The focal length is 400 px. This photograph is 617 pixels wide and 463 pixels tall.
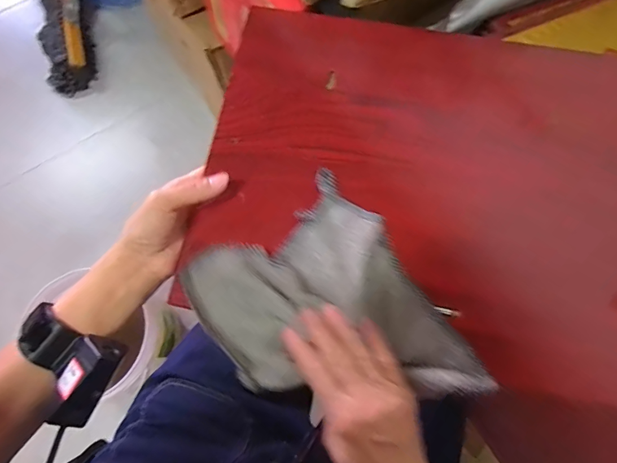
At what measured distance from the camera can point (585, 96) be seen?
354 mm

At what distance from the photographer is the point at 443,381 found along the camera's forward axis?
0.297m

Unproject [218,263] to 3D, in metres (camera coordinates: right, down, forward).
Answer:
(-0.074, 0.027, 0.328)

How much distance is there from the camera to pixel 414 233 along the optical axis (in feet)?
1.167

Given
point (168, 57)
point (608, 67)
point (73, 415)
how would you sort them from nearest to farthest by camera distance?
point (73, 415) → point (608, 67) → point (168, 57)

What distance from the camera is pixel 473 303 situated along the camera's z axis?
341 mm

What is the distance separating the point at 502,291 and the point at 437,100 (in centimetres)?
18.1

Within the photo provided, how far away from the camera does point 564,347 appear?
320 mm

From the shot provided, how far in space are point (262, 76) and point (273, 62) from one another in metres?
0.017

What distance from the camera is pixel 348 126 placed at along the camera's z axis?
372 millimetres

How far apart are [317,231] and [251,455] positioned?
236mm

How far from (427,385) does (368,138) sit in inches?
8.51

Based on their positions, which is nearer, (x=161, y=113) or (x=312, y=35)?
(x=312, y=35)

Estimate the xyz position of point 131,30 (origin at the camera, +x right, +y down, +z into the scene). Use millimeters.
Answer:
(-536, -609, 1213)

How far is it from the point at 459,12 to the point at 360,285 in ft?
1.057

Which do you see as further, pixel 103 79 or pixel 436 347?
pixel 103 79

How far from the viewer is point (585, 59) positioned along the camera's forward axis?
35.5cm

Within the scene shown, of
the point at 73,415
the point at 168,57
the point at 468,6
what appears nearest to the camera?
the point at 73,415

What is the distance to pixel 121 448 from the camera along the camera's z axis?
398mm

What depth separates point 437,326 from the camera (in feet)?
1.062

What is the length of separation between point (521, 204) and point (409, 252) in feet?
0.366

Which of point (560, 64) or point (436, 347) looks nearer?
point (436, 347)

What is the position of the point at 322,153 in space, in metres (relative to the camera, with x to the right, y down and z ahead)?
(0.013, -0.071, 0.366)
